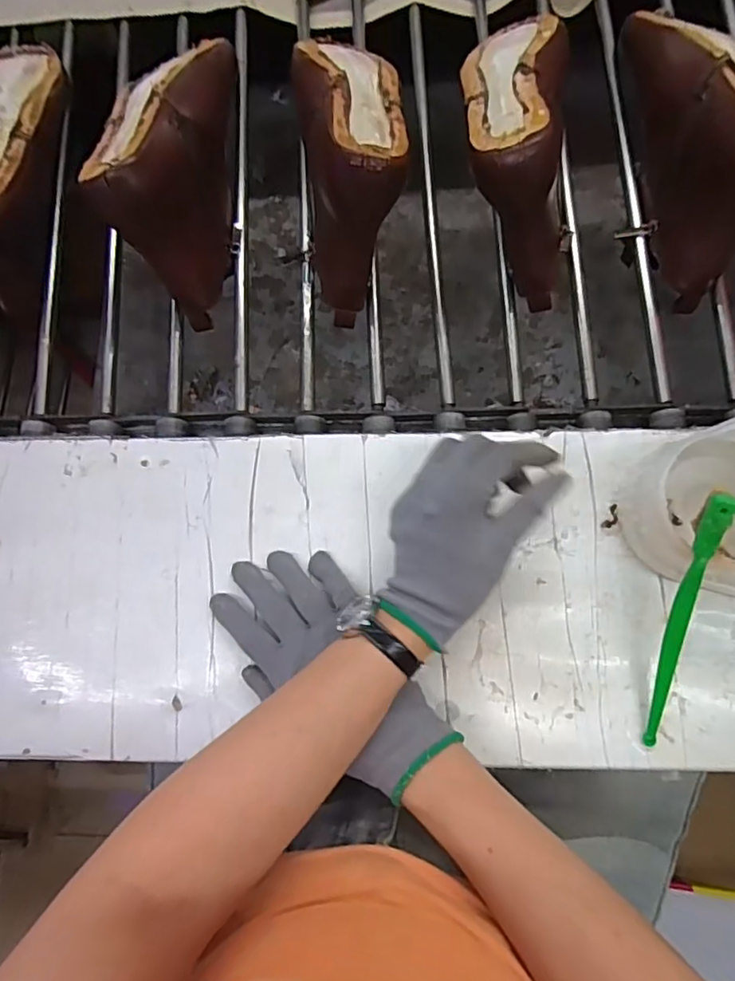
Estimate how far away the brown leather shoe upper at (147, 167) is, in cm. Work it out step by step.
Opposite edges: (206, 39), (197, 332)
Physical size: about 24.6 cm
Apparent size = sqrt((206 - 197)^2 + (332 - 39)^2) = 293 px
Focal length: about 570 px
Distance = focal length * physical size / apparent size = 570 * 24.6 / 293 = 47.9 cm
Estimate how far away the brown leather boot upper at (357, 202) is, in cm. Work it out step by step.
Opposite edges: (314, 39), (350, 329)
Physical size: about 23.2 cm
Apparent size = sqrt((350 - 314)^2 + (329 - 39)^2) = 292 px
Distance = focal length * physical size / apparent size = 570 * 23.2 / 292 = 45.3 cm
